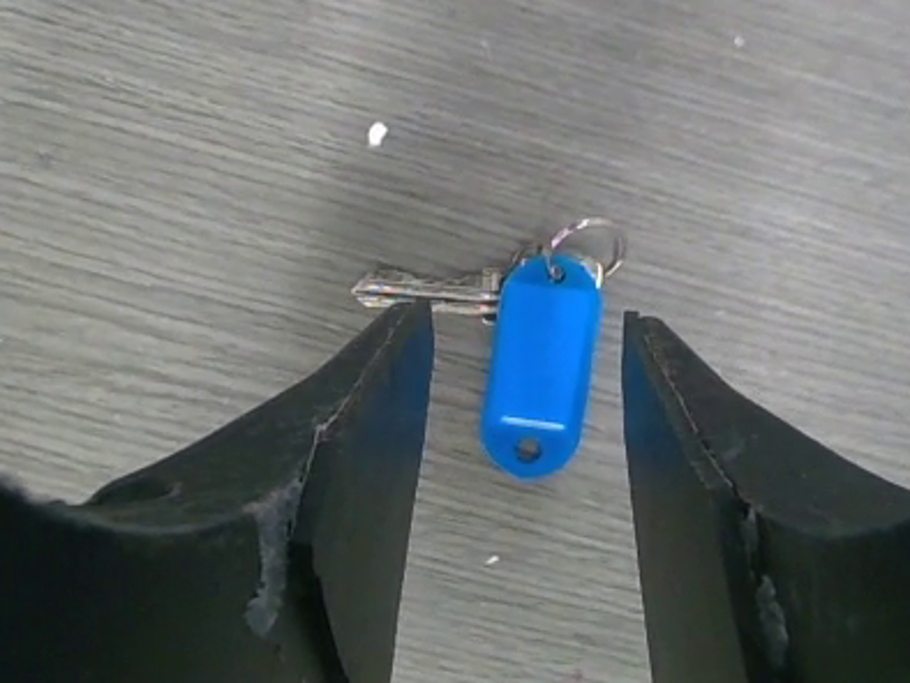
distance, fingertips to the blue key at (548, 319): 3.8 centimeters
